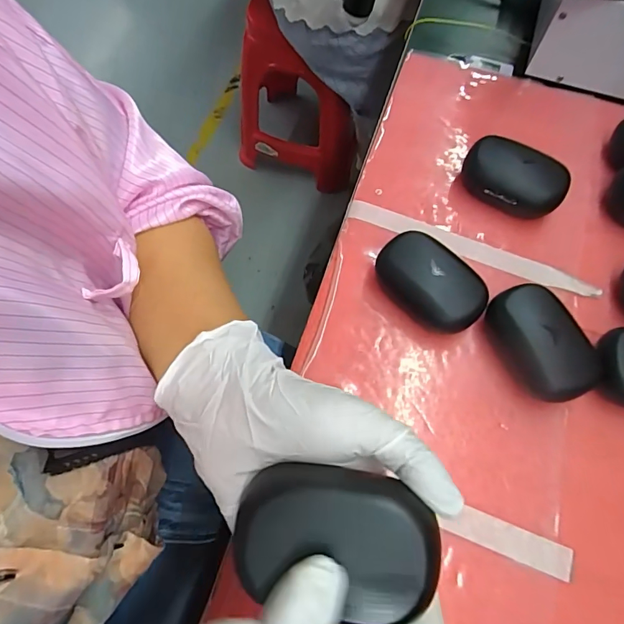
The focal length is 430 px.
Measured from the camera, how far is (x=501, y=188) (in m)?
0.36

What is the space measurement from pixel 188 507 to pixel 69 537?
0.15 m

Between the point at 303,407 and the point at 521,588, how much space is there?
7.92 inches

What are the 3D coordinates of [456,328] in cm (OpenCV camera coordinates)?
(10.7, 1.2, 31.7)

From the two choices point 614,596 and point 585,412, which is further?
point 585,412

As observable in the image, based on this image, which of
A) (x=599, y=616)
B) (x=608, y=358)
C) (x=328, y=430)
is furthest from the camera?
(x=608, y=358)

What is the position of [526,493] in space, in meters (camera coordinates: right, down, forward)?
(0.144, 0.121, 0.287)

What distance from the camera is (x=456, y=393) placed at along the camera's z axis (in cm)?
31.4

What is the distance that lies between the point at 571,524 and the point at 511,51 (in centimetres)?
48.1

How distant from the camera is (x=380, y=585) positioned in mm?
165

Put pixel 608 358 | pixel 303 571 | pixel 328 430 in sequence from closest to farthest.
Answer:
pixel 303 571 < pixel 328 430 < pixel 608 358

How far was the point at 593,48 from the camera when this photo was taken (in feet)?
1.33

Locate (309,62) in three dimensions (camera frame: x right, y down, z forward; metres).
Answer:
(-0.005, -0.558, 0.959)

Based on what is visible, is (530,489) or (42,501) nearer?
(42,501)

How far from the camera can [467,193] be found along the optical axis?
0.38 metres

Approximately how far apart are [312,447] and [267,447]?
0.065 feet

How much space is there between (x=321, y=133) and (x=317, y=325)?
3.111ft

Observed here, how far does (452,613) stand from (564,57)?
19.27 inches

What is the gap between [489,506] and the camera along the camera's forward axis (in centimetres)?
28.4

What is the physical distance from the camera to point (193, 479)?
1.102ft

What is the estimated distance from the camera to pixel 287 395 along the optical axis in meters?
0.19

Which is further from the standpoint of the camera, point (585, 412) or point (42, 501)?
point (585, 412)

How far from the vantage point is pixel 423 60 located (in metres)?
0.45
